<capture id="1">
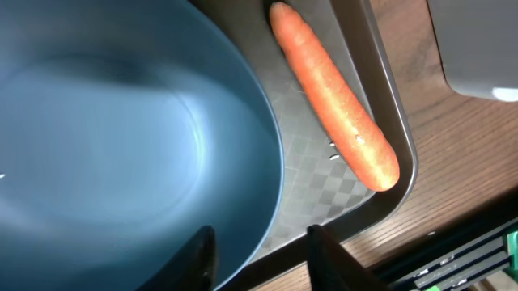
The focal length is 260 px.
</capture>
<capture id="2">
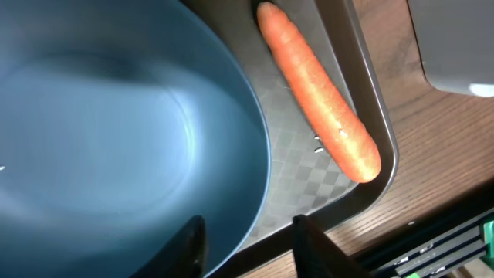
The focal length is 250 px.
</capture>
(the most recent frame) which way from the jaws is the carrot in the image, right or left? Right.
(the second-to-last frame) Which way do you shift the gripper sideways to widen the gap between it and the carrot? Left.
